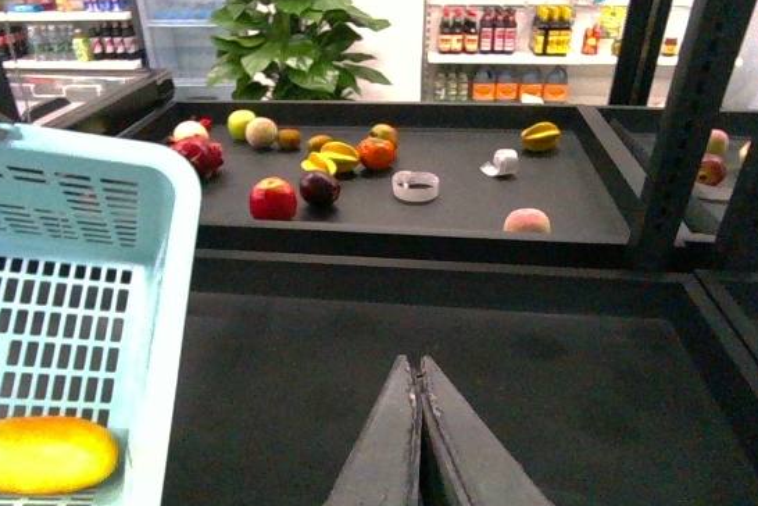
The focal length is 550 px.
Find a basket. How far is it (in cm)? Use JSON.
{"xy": [54, 235], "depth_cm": 47.3}
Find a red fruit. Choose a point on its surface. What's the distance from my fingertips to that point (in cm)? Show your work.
Where the fingertips would meet: at (399, 370), depth ≈ 10.0 cm
Red fruit: at (274, 196), depth ≈ 106.8 cm
Ahead = object depth - fingertip depth = 106.8 - 10.0 = 96.8 cm
Right of the fingertips ≈ -16.5 cm
Down from the fingertips ≈ -11.7 cm
Distance = √(ahead² + right² + down²) = √(96.8² + (-16.5)² + (-11.7)²) = 98.9 cm
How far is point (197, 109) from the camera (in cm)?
158.7
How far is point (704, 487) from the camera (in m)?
0.578
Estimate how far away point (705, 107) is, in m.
0.694
